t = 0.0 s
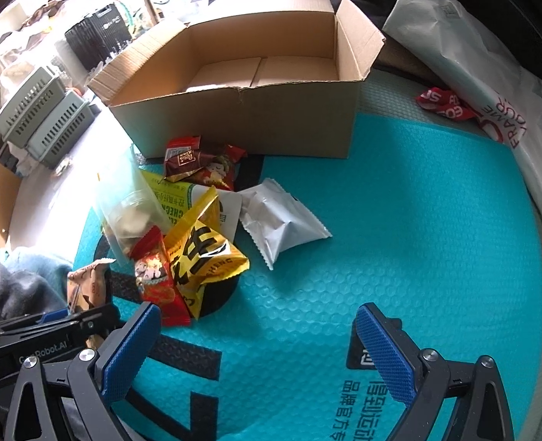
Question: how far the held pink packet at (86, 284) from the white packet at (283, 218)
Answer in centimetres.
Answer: About 16.6 cm

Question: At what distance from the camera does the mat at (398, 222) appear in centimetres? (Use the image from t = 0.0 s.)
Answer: About 17.8 cm

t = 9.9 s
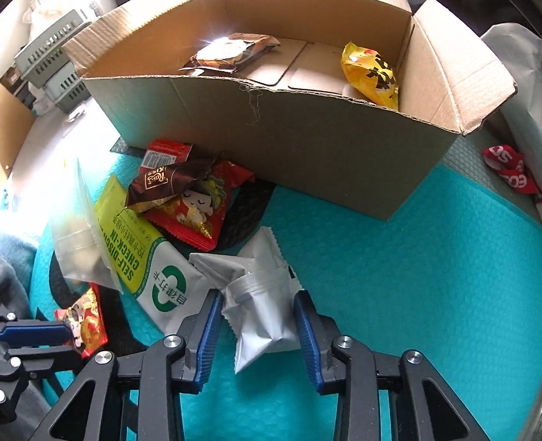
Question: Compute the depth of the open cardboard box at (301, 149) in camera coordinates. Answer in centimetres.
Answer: About 11.2 cm

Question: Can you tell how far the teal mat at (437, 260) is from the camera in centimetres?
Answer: About 13.2 cm

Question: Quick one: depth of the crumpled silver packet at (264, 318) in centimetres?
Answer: About 9.6 cm

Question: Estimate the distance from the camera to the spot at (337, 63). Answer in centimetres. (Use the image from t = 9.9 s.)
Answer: About 21.7 cm

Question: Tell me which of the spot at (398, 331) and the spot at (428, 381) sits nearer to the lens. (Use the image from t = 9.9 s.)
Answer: The spot at (428, 381)

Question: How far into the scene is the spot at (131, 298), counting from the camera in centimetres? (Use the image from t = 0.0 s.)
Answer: About 18.1 cm

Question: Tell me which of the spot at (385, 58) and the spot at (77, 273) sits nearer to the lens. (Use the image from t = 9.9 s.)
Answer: The spot at (77, 273)

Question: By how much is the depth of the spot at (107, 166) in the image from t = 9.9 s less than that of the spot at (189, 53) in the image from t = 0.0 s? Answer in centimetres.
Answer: 11.9 cm

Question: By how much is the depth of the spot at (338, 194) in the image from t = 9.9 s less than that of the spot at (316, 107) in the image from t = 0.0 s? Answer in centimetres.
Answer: 2.4 cm

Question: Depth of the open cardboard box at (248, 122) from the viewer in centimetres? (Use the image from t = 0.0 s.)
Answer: About 18.5 cm

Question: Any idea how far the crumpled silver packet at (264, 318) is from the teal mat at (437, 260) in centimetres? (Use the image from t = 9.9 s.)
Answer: About 12.4 cm

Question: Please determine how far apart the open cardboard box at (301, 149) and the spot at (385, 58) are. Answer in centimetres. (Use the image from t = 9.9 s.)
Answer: About 24.0 cm

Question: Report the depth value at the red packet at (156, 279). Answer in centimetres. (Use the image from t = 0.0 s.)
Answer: About 16.2 cm

